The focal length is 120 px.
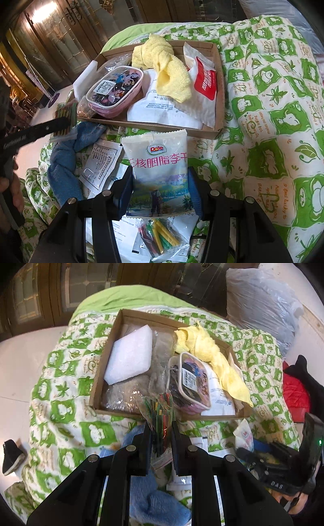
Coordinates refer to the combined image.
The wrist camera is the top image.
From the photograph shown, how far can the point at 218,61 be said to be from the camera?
16.7 centimetres

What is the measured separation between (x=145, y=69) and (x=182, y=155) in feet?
0.622

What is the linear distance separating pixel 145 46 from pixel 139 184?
0.766 ft

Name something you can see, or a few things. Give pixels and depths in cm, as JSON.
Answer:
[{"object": "blue towel", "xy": [64, 161], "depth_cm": 16.4}, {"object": "Dole snack bag", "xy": [160, 172], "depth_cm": 10.5}, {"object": "red-and-white packet", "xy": [204, 87], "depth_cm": 14.6}]

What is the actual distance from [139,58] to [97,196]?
0.239m

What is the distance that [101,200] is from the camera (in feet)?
0.219

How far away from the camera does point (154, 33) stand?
10.61 inches

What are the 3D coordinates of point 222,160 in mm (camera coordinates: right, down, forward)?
(67, 25, 121)

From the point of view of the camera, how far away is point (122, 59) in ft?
0.772

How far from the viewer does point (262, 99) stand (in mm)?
107

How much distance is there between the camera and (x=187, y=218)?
11.1 cm

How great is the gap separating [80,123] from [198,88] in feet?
0.678

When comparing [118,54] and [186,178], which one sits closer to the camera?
[186,178]

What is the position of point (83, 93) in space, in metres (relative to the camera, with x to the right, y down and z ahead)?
(-0.153, -0.086, 0.206)

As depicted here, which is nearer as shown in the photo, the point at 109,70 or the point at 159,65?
the point at 159,65

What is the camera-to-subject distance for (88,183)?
0.163 meters

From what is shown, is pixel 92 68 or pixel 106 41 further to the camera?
pixel 106 41

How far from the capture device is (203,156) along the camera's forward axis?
0.147 metres
